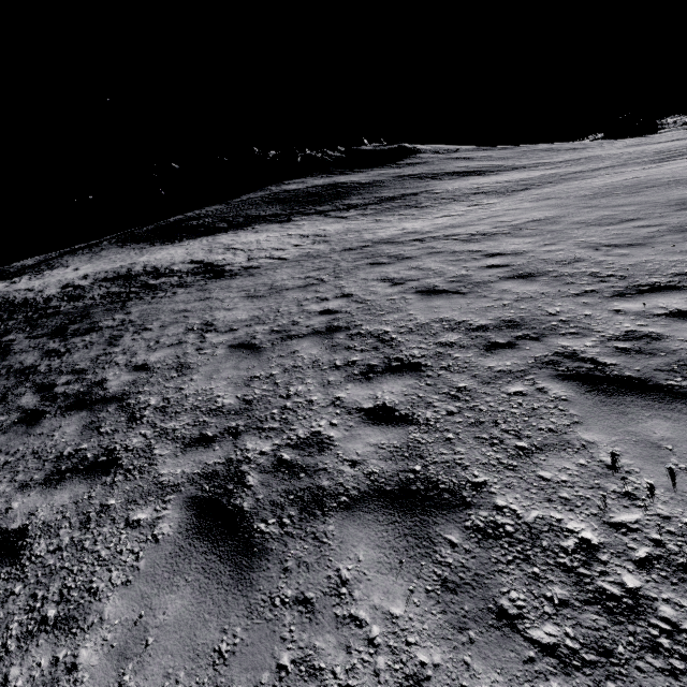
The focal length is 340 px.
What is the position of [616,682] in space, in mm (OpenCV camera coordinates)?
(1333, 1652, 1676)

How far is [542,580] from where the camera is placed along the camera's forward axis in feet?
6.97

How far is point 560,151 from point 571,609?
71.6 m

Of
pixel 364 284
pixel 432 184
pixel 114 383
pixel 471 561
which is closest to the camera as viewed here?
pixel 471 561

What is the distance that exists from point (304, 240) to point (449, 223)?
880 cm

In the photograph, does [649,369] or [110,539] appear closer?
[110,539]

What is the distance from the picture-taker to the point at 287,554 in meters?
2.68

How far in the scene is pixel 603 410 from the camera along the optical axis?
3.24 meters

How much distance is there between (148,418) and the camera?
205 inches

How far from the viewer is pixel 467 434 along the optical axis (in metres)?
3.37

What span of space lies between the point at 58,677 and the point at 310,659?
1747 mm

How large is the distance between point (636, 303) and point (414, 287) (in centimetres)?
400

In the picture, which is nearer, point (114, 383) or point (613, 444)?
point (613, 444)

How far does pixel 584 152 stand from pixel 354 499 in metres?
62.5

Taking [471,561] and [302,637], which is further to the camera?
[471,561]

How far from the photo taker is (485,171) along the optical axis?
1639 inches

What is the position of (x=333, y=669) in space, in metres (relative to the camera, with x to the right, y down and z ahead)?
(-0.06, 1.88, 1.98)

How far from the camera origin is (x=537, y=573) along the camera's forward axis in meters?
2.16

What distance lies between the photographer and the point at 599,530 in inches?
90.6

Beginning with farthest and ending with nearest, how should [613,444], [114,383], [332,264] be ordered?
1. [332,264]
2. [114,383]
3. [613,444]

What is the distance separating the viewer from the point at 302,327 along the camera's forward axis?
7109 mm

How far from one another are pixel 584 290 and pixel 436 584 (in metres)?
5.47

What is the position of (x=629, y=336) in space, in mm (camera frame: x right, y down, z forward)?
(3523, -86, 4230)
